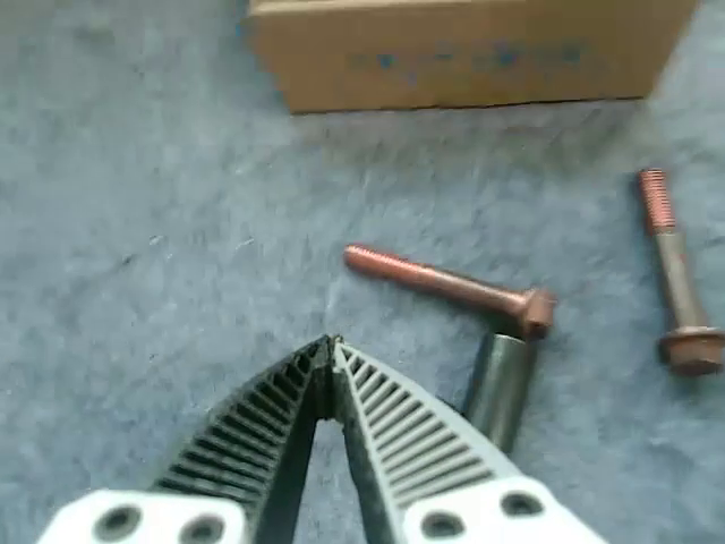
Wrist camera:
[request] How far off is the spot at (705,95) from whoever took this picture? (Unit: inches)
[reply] About 7.7 inches.
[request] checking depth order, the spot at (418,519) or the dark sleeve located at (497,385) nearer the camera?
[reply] The spot at (418,519).
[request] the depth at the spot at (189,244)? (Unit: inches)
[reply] About 8.1 inches.
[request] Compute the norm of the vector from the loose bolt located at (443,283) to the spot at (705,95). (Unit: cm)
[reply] About 12.9 centimeters.
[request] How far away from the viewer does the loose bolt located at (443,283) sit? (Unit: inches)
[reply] About 6.8 inches.
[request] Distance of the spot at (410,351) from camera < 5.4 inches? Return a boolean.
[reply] False
